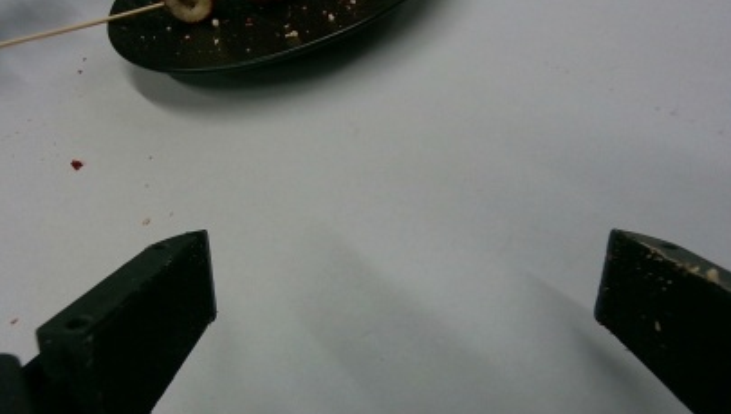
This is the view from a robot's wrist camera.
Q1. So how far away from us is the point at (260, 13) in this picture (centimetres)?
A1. 22.4

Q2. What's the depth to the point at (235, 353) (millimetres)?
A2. 122

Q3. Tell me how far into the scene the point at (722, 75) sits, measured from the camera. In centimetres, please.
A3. 14.5

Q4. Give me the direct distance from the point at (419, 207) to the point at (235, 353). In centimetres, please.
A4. 7.7

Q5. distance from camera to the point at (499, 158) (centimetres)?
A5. 14.4

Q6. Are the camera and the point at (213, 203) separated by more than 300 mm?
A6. Nope.

